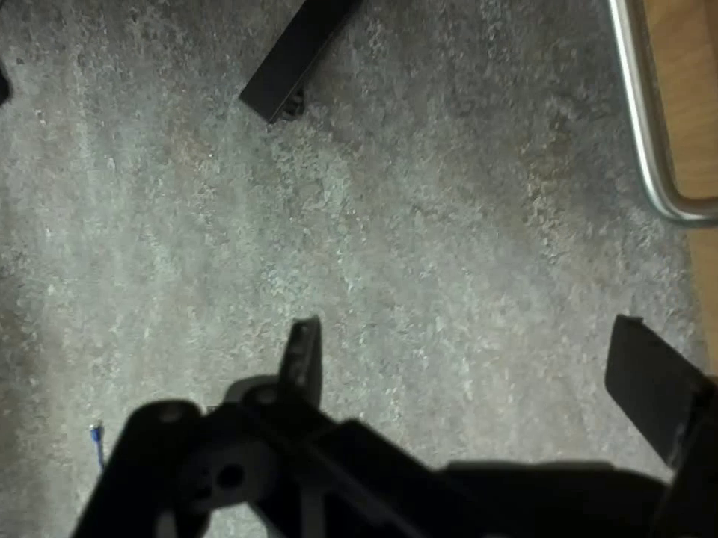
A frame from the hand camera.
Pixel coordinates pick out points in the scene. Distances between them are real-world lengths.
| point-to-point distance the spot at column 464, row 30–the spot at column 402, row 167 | 23.3 centimetres. |
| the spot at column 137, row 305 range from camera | 103.2 centimetres. |
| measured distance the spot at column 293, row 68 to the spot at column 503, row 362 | 58.5 centimetres. |
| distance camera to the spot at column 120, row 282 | 103.5 centimetres. |
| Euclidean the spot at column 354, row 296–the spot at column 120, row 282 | 45.1 centimetres. |
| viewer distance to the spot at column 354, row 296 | 94.6 centimetres. |
